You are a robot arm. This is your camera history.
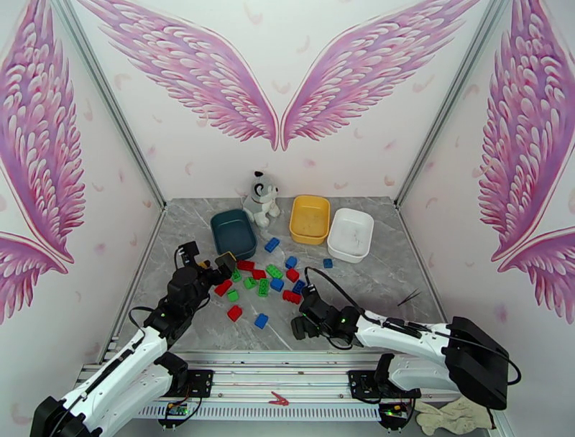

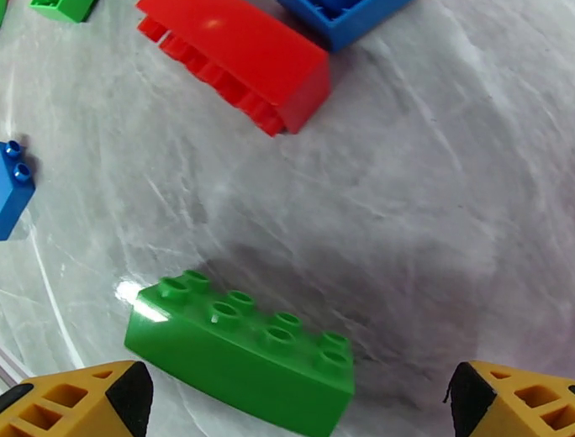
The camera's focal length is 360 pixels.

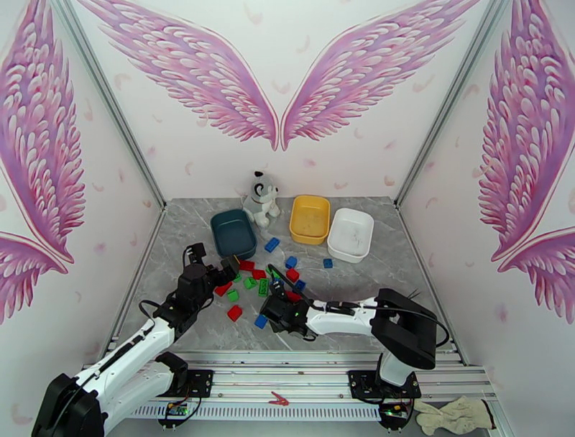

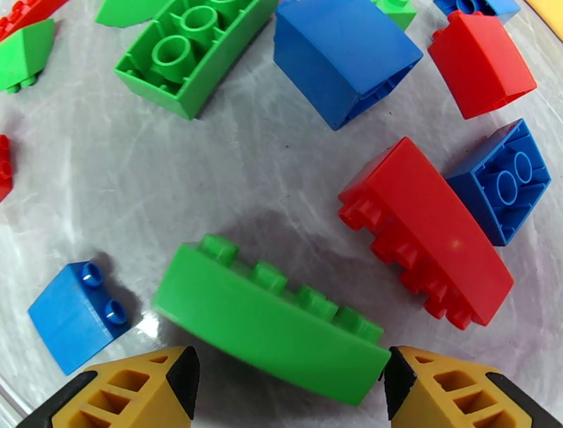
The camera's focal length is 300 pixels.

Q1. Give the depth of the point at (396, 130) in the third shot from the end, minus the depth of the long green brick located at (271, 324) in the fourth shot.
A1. 1.5 in.

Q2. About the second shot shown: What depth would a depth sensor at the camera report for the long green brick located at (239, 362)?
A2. 3.2 in.

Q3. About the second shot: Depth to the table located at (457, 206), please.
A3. 4.2 in.

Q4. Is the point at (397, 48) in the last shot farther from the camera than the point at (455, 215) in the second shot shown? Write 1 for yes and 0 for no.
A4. 0

